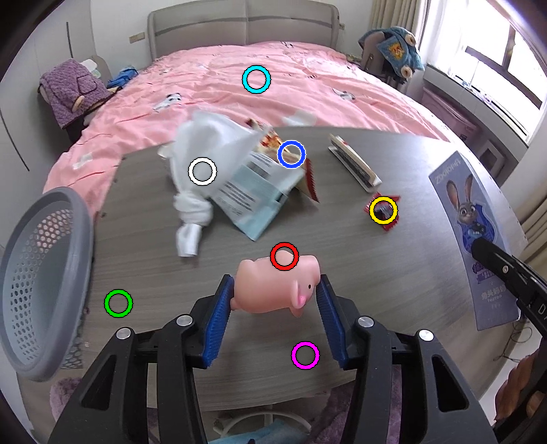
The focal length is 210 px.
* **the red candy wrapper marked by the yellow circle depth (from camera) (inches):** 7.4
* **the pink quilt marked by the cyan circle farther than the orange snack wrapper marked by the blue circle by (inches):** 15.9
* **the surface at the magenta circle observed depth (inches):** 5.2
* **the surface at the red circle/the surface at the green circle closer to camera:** surface at the red circle
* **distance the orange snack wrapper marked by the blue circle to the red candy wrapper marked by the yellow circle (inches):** 4.1
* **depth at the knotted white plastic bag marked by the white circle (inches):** 6.2
